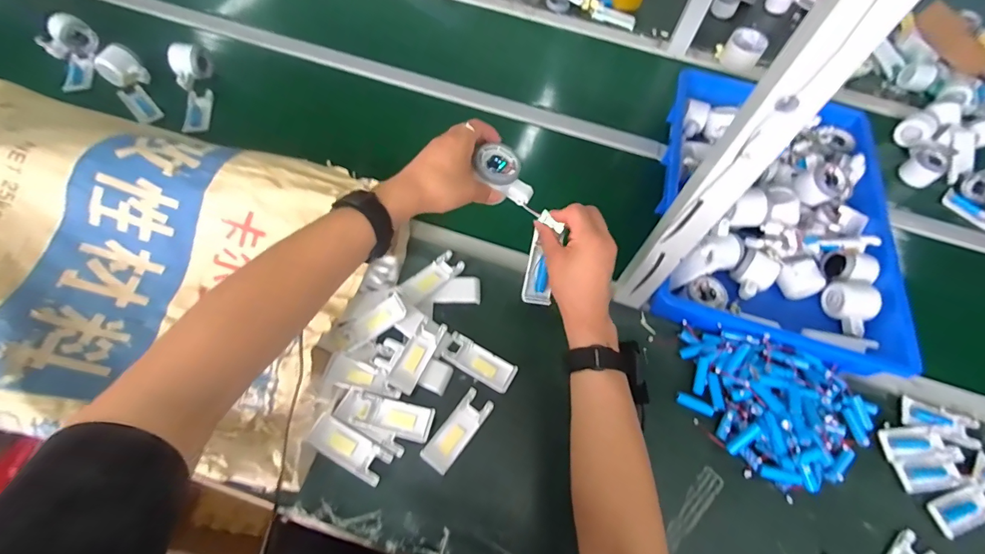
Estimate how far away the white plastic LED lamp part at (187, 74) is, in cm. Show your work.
Opposite edges: (186, 43), (204, 131)
True size ~ 17.1 cm
Size in the image = sqrt((204 - 186)**2 + (131 - 43)**2) = 90 px
Focal length ~ 430 px
Distance = focal length * true size / size in the image = 430 * 17.1 / 90 = 81.7 cm
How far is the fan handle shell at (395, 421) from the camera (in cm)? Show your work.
Opposite edges: (356, 404), (432, 422)
True size ~ 10.1 cm
Size in the image = sqrt((432 - 356)**2 + (422 - 404)**2) = 78 px
Distance = focal length * true size / size in the image = 430 * 10.1 / 78 = 55.7 cm
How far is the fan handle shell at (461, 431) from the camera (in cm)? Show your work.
Opposite edges: (491, 401), (436, 471)
True size ~ 11.5 cm
Size in the image = sqrt((491 - 436)**2 + (471 - 401)**2) = 89 px
Distance = focal length * true size / size in the image = 430 * 11.5 / 89 = 55.6 cm
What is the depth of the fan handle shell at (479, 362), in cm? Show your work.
Opposite edges: (447, 345), (511, 382)
True size ~ 10.4 cm
Size in the image = sqrt((511 - 447)**2 + (382 - 345)**2) = 74 px
Distance = focal length * true size / size in the image = 430 * 10.4 / 74 = 60.4 cm
